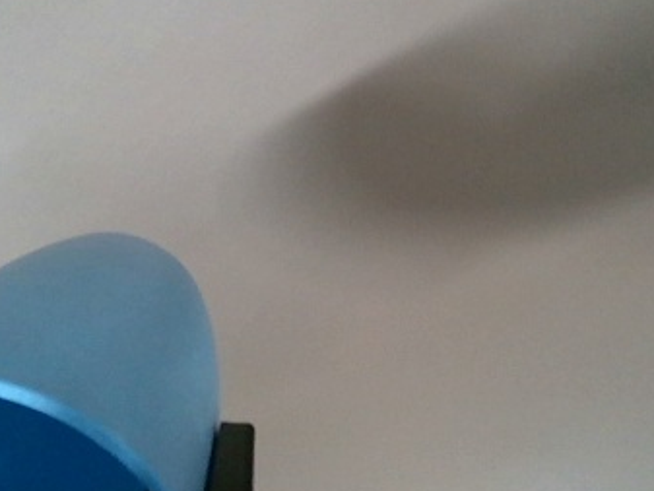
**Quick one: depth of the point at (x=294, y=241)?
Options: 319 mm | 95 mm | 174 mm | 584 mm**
319 mm

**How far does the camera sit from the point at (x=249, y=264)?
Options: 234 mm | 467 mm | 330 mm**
330 mm

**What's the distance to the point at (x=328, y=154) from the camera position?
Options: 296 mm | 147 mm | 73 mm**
296 mm

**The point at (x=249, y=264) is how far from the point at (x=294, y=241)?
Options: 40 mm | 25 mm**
25 mm

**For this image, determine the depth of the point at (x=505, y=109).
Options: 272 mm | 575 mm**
272 mm

